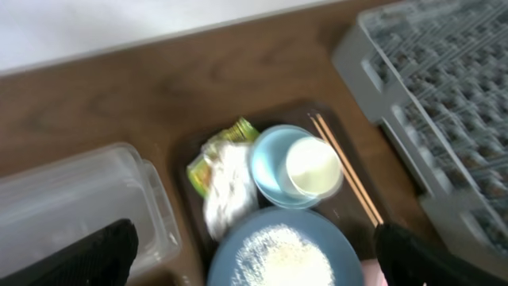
(1) Roughly where is the white cup relative to the camera, in metres? Use x right, y down, z forward for the axes and give x, y, z.
Solution: (0.073, 0.040, 0.342)
